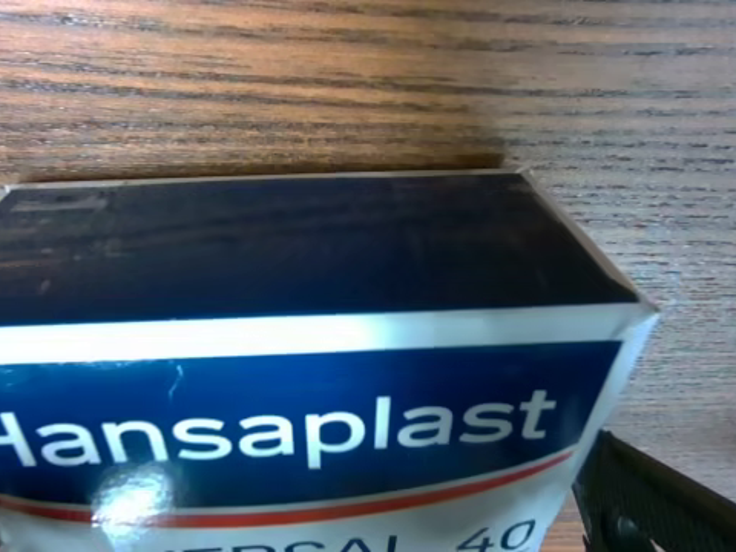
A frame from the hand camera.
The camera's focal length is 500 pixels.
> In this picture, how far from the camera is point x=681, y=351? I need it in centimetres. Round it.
approximately 11cm
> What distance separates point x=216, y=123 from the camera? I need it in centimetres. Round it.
approximately 7cm
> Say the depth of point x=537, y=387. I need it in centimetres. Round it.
approximately 6cm
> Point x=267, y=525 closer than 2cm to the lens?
no
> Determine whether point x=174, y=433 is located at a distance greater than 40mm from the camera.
yes
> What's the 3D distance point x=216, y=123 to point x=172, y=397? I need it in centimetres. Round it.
approximately 4cm
